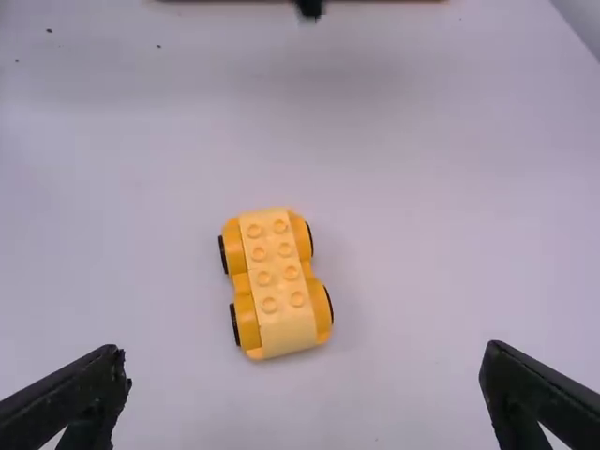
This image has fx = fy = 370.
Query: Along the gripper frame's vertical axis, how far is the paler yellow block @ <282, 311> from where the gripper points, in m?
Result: Down 0.058 m
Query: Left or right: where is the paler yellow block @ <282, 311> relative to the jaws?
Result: Left
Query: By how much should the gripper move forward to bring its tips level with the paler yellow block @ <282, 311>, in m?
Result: Roughly 0.094 m
